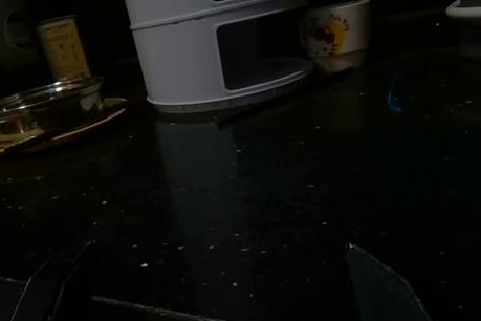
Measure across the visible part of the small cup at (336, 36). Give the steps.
Actual size: about 9.1 cm
Edge pixels: (300, 36), (369, 36)
Size in the image = 369 - 300 = 69 px
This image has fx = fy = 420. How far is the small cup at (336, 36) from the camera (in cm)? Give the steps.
Depth = focal length * actual size / size in the image = 420 * 9.1 / 69 = 55.4 cm
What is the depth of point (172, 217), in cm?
27.8
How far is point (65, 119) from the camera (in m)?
0.521
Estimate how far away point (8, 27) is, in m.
0.708
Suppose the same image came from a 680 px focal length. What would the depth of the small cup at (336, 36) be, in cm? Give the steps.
Depth = focal length * actual size / size in the image = 680 * 9.1 / 69 = 89.7 cm
